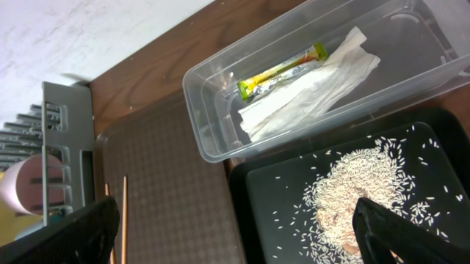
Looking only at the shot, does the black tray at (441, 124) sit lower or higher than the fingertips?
Higher
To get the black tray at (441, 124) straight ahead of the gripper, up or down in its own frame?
Down
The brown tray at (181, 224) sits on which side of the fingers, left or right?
Left
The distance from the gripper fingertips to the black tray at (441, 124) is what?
About 304mm
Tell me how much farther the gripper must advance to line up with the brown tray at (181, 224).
About 226mm
